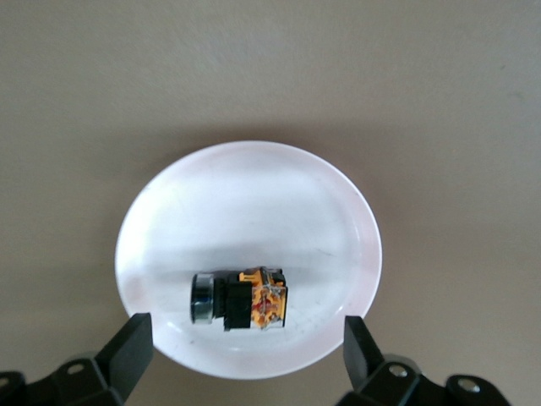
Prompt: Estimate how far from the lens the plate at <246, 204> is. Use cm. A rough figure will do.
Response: 23

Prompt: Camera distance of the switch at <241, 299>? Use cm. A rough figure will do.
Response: 23

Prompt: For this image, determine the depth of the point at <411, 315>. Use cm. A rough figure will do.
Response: 28

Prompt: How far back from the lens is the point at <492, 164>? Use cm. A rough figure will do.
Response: 24

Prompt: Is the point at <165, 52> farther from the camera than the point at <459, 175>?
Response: no

